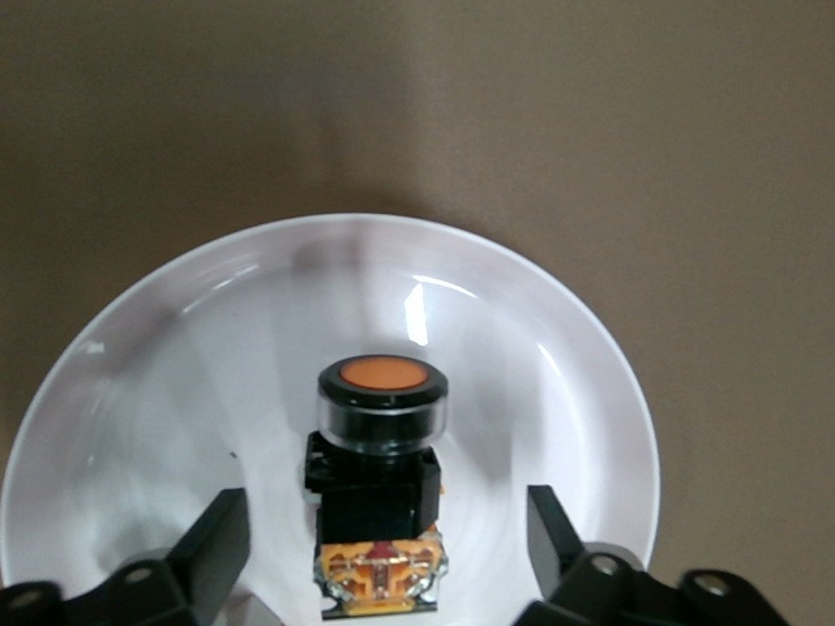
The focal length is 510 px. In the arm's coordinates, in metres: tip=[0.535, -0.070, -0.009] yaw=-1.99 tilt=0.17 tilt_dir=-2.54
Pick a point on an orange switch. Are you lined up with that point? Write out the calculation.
Orange switch: pixel (380, 489)
Where the gripper would land: (387, 498)
Offset right in the picture ≈ -0.004 m
Offset up in the picture ≈ 0.022 m
Picture right, in the arm's axes = (cos(yaw), sin(yaw)) = (cos(-1.99), sin(-1.99)) = (-0.407, -0.913)
Picture up, in the arm's axes = (-sin(yaw), cos(yaw)) = (0.913, -0.407)
Move = offset right × picture right + offset up × picture up = -0.004 × (-0.407, -0.913) + 0.022 × (0.913, -0.407) = (0.022, -0.005) m
Target = tip + move = (0.535, -0.070) + (0.022, -0.005) = (0.557, -0.075) m
Length of the move = √(0.022² + (-0.005)²) = 0.023 m
Lined up (within 0.02 m)? 0.023 ≥ 0.02, so no
